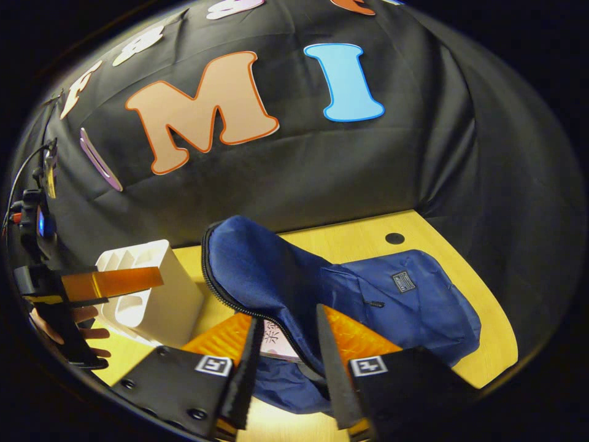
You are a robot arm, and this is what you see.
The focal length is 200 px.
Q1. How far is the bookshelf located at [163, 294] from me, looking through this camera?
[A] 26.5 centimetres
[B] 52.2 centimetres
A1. [A] 26.5 centimetres

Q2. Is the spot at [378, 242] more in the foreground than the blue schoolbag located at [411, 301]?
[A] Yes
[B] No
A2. [B] No

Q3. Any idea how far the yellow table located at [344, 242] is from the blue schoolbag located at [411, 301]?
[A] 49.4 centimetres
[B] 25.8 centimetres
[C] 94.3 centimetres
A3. [B] 25.8 centimetres

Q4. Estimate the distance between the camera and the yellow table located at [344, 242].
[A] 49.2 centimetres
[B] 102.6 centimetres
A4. [A] 49.2 centimetres

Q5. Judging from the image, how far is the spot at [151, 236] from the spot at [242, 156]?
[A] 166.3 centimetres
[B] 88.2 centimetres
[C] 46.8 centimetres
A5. [C] 46.8 centimetres

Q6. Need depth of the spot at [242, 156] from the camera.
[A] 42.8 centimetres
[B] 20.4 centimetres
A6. [A] 42.8 centimetres

